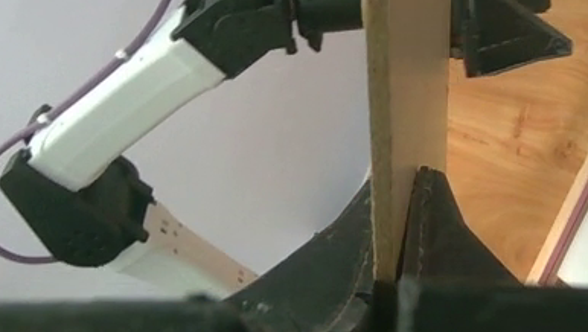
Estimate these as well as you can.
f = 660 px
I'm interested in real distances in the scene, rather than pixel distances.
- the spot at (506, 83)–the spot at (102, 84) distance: 42.5 cm.
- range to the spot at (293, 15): 49.4 cm.
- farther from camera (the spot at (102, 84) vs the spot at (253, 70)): The spot at (253, 70).
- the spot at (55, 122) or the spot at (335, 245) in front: The spot at (335, 245).
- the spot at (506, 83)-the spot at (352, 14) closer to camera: The spot at (352, 14).
